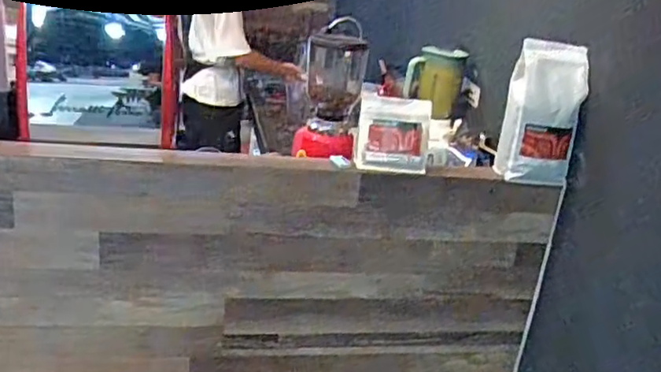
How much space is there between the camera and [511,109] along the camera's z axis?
137.4 cm

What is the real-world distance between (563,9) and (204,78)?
162.9 centimetres

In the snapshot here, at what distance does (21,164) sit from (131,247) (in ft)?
0.90

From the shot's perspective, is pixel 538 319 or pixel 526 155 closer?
pixel 526 155

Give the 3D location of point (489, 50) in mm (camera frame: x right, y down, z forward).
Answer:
(466, -399, 1818)

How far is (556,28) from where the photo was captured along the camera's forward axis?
4.975 feet

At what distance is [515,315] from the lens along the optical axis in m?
1.53

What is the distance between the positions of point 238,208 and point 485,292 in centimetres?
63.7

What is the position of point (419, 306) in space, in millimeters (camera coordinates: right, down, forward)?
(215, 292, 1504)

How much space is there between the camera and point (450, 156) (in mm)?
1715

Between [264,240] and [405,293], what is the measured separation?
1.204ft

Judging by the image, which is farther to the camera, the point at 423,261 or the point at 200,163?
the point at 423,261

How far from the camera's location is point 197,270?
1363 mm

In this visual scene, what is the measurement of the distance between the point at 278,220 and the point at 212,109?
150.5 cm

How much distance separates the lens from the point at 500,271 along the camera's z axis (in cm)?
149.2

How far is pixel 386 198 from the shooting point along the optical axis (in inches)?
54.75

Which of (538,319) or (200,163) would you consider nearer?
(200,163)

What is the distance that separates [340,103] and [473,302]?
58.4 centimetres

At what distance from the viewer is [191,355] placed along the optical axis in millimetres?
1417

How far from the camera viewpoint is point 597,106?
1366 mm

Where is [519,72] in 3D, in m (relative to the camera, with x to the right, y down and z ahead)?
(0.411, -0.245, 1.344)
